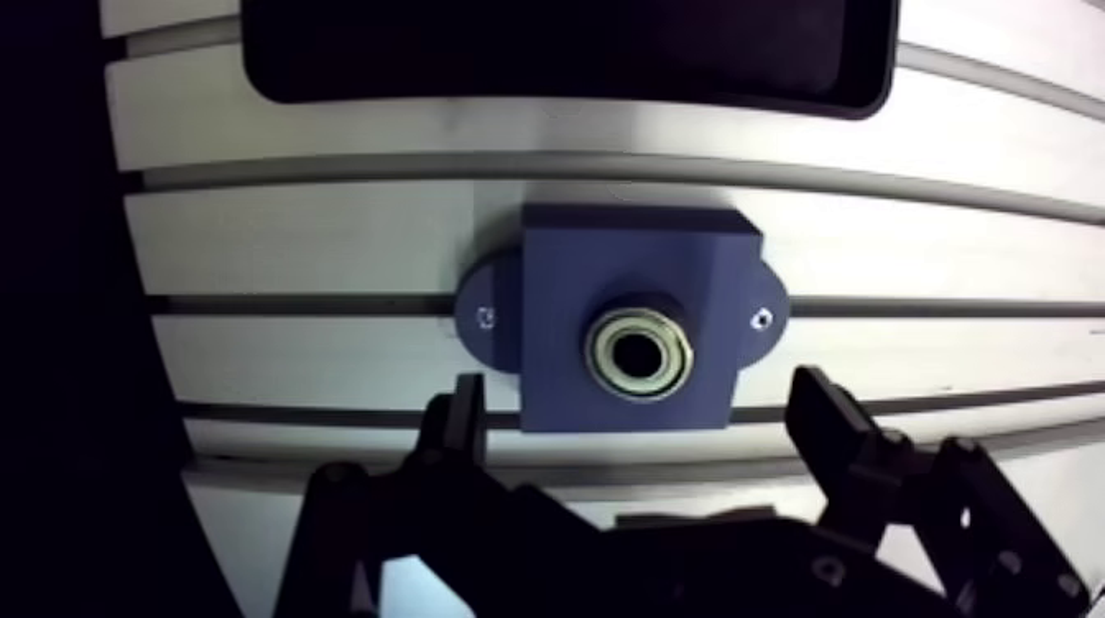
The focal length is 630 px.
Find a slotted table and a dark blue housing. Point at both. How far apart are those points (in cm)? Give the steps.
Slotted table: at (329, 230), depth ≈ 20.7 cm
Dark blue housing: at (559, 329), depth ≈ 20.0 cm
Difference across the image ≈ 8.5 cm
Depth difference = 20.7 - 20.0 = 0.7 cm
Total distance = √(difference across the image² + depth difference²) = √(8.5² + 0.7²) = 8.5 cm
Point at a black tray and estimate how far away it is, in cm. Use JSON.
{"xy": [568, 51], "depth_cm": 16.8}
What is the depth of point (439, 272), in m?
0.21
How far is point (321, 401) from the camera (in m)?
0.24
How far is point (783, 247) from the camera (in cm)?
21.4
